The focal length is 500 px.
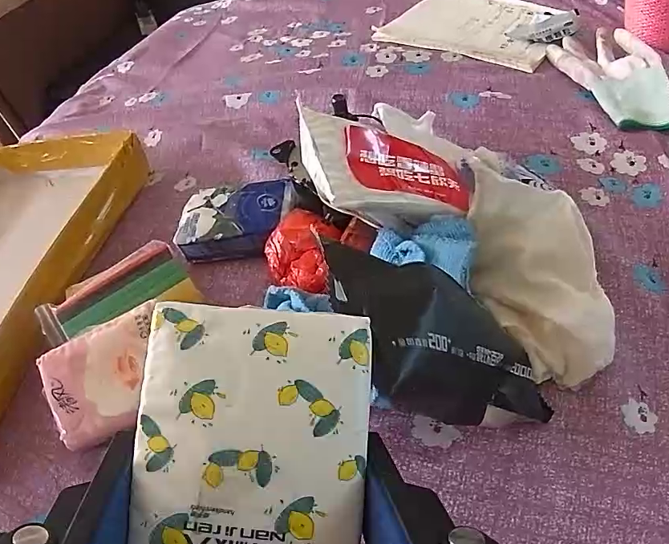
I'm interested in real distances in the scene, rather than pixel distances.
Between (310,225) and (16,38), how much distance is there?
1.460 metres

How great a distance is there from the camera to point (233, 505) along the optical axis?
0.307ft

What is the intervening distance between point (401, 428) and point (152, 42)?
67.4 cm

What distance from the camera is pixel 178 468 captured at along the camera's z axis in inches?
3.76

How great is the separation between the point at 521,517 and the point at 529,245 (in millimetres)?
123

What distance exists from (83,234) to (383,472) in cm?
29.6

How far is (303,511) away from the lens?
0.095 meters

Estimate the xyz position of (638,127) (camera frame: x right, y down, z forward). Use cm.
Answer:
(24.7, -11.7, 32.8)

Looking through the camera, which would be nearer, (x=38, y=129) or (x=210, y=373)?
(x=210, y=373)

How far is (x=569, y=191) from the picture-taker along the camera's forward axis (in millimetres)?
305

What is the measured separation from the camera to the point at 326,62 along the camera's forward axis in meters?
0.482

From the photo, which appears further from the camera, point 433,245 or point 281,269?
point 281,269

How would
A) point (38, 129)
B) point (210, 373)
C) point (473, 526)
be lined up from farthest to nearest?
point (38, 129), point (473, 526), point (210, 373)

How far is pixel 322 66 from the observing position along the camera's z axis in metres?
0.477

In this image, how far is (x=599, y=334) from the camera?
205mm

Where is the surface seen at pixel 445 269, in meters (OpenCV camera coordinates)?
(0.048, -0.001, 0.210)

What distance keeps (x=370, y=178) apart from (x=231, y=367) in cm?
13.8

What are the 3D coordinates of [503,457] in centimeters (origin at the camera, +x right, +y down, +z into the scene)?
(7.8, 7.9, 19.9)

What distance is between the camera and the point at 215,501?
93 mm

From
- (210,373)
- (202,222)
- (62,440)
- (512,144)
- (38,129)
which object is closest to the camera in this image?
(210,373)

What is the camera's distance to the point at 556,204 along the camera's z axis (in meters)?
0.226

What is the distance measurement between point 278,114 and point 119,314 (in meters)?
0.242

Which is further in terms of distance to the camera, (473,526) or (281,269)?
(281,269)
